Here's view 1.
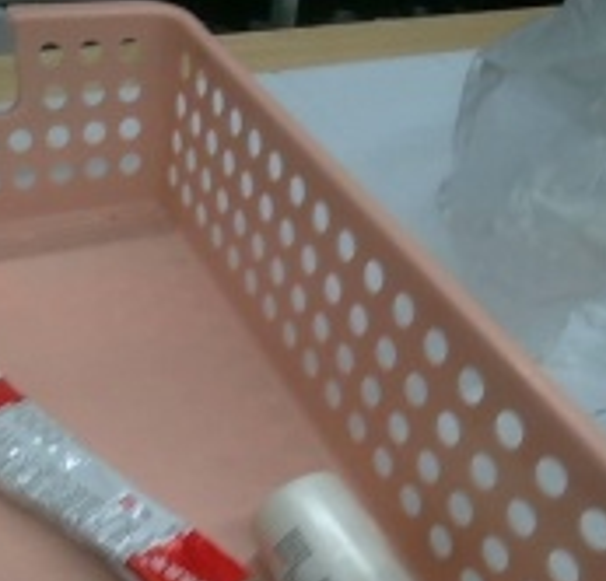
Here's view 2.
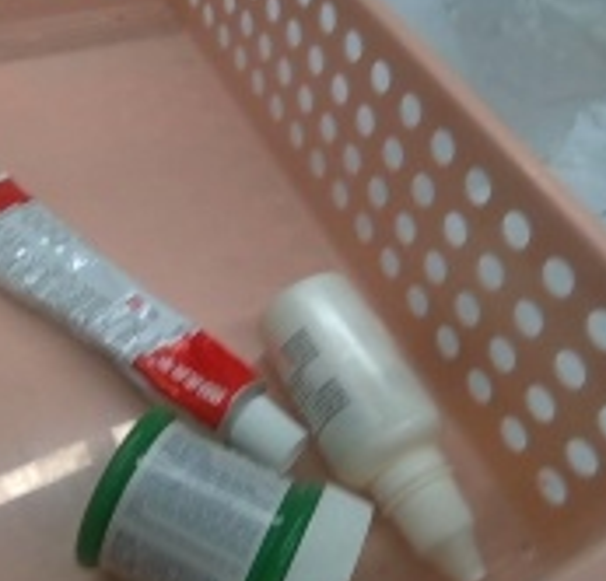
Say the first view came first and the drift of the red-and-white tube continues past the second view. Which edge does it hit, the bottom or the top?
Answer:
the top
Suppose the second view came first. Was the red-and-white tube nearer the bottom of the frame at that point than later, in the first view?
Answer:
no
